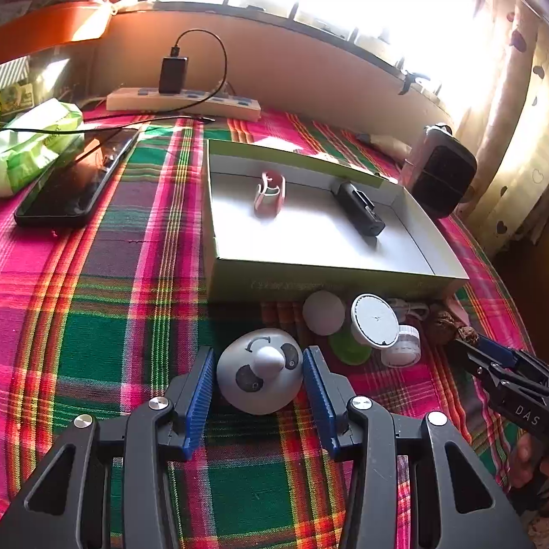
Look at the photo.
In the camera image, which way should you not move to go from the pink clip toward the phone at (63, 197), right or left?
right
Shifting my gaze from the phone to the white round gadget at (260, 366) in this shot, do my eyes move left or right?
right
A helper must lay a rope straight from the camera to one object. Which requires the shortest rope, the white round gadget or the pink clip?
the white round gadget
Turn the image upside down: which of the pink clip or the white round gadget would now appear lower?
the pink clip
